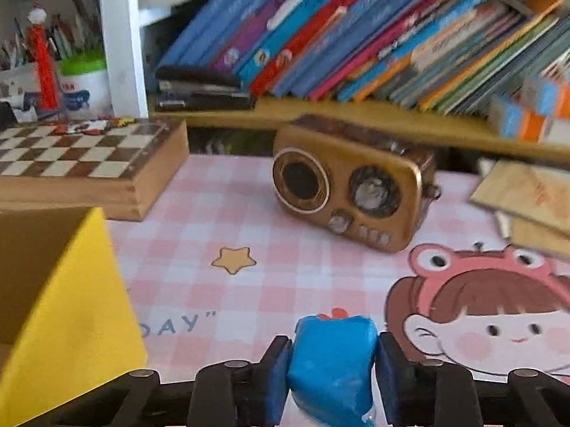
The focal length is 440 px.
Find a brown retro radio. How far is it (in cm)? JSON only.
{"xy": [360, 183], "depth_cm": 33.8}
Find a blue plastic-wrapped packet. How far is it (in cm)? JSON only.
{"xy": [334, 351], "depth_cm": 13.5}
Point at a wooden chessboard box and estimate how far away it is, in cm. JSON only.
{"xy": [40, 165], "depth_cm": 36.5}
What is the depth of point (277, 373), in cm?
11.6
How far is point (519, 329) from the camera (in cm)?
30.5
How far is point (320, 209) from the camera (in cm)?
36.9
